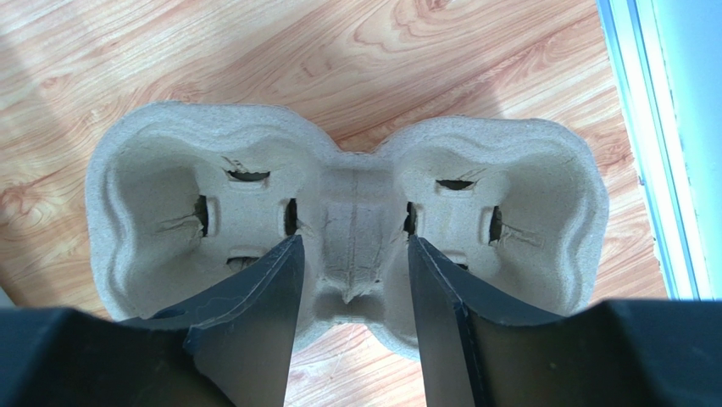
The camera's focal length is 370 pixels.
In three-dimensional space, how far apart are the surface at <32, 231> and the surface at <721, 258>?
about 506mm
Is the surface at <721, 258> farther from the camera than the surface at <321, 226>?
yes
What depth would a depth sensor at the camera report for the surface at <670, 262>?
about 299mm
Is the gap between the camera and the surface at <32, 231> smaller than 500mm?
yes
